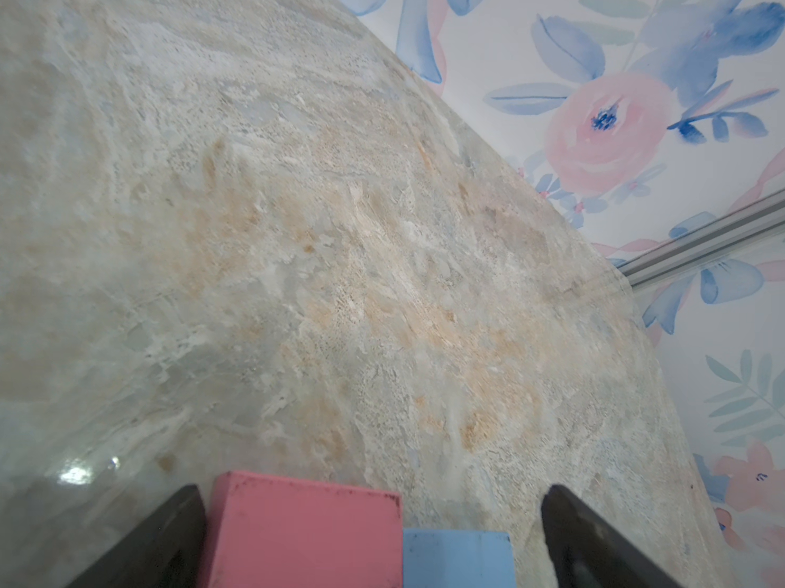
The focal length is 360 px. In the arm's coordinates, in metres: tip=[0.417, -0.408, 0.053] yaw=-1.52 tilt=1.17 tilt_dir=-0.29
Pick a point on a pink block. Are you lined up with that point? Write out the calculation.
Pink block: pixel (304, 540)
Spot straight below the gripper: (330, 504)
Error right in the image ≈ -0.007 m
Error up in the image ≈ -0.009 m
Image right, in the arm's axes = (cos(yaw), sin(yaw)) = (cos(-1.52), sin(-1.52)) = (0.051, -0.999)
Image up, in the arm's axes = (-sin(yaw), cos(yaw)) = (0.999, 0.051)
Move = error right × image right + error up × image up = -0.007 × (0.051, -0.999) + (-0.009) × (0.999, 0.051) = (-0.009, 0.007) m
Target = tip + move = (0.417, -0.408) + (-0.009, 0.007) = (0.408, -0.401) m
Distance to move = √((-0.009)² + 0.007²) = 0.011 m
Lined up (within 0.02 m)? 0.011 < 0.02, so yes
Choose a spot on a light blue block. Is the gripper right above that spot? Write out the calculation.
Light blue block: pixel (457, 568)
Spot straight below the gripper: (330, 504)
Error right in the image ≈ 0.055 m
Error up in the image ≈ -0.017 m
Image right, in the arm's axes = (cos(yaw), sin(yaw)) = (cos(-1.52), sin(-1.52)) = (0.051, -0.999)
Image up, in the arm's axes = (-sin(yaw), cos(yaw)) = (0.999, 0.051)
Move = error right × image right + error up × image up = 0.055 × (0.051, -0.999) + (-0.017) × (0.999, 0.051) = (-0.014, -0.056) m
Target = tip + move = (0.417, -0.408) + (-0.014, -0.056) = (0.403, -0.464) m
Distance to move = √((-0.014)² + (-0.056)²) = 0.058 m
Lined up (within 0.02 m)? 0.058 ≥ 0.02, so no
